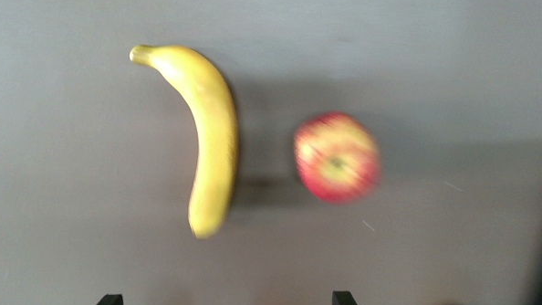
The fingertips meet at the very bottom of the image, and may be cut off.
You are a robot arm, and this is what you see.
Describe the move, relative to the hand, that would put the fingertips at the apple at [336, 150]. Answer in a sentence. For the tool tip to get to the apple at [336, 150], move it 7.7 centimetres to the right, 6.5 centimetres up and 12.5 centimetres forward.
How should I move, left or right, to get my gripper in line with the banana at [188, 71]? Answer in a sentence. In the photo, the banana is found to the left of the gripper.
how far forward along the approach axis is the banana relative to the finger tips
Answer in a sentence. Moving straight along its axis, the tool tip reaches the level of the banana after 14.9 centimetres.
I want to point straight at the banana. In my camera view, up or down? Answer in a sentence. For the jaws to point directly at the banana, the camera frame direction is up.
